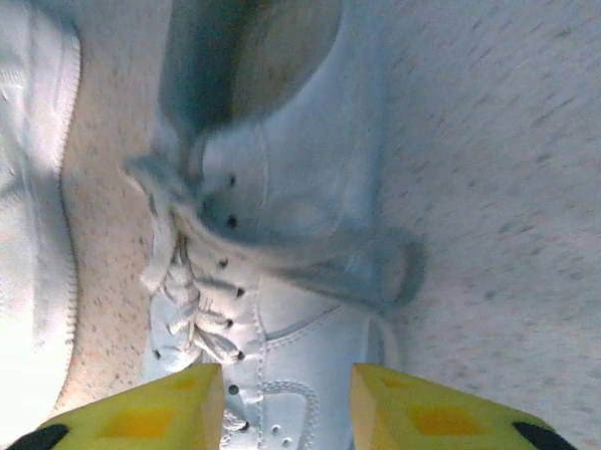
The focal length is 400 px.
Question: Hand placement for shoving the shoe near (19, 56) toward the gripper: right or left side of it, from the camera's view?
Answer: left

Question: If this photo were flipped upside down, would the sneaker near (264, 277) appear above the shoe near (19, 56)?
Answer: yes

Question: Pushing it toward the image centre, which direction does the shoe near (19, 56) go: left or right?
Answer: right

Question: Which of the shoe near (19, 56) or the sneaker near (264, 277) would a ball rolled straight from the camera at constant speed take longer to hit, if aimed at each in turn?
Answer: the shoe

